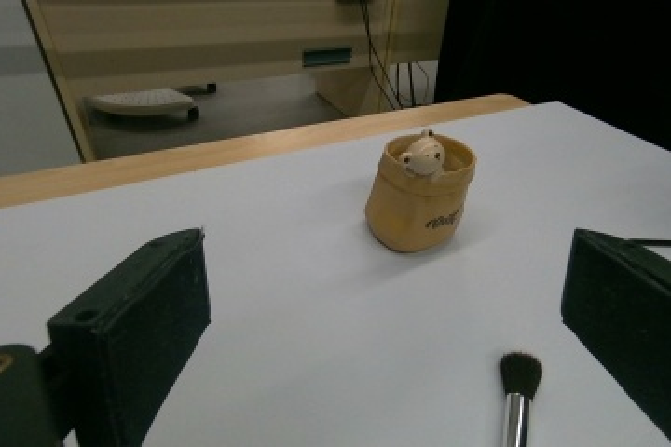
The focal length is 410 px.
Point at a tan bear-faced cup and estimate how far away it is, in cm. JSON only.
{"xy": [425, 162], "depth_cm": 28.5}
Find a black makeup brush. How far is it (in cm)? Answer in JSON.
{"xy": [519, 365], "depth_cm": 25.1}
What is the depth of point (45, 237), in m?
0.328
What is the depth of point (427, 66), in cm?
197.3
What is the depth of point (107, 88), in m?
1.271
